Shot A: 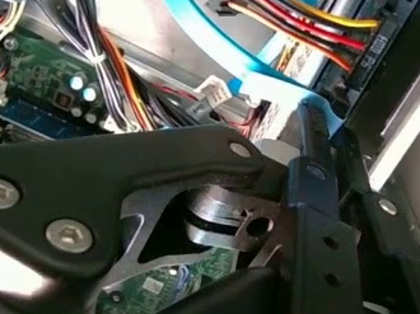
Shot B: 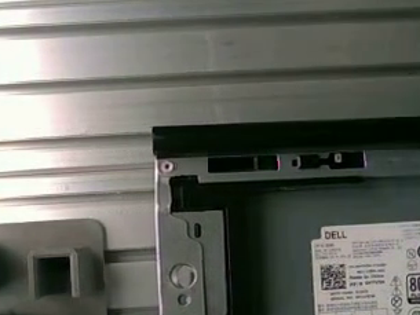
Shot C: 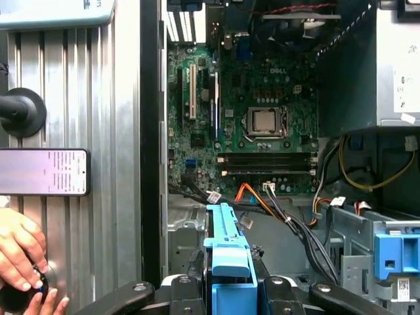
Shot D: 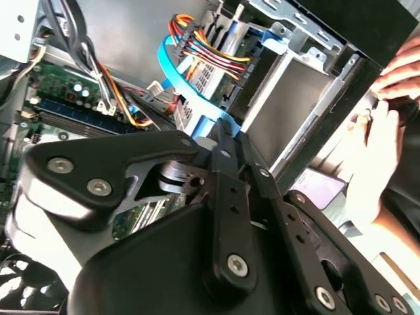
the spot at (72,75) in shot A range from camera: 31.6 cm
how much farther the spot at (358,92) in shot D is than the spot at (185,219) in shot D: 11.7 cm
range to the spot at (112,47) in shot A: 25.5 cm
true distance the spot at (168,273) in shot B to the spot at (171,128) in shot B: 5.4 cm
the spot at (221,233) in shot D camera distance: 7.1 cm
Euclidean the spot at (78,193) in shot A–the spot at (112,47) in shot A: 18.5 cm
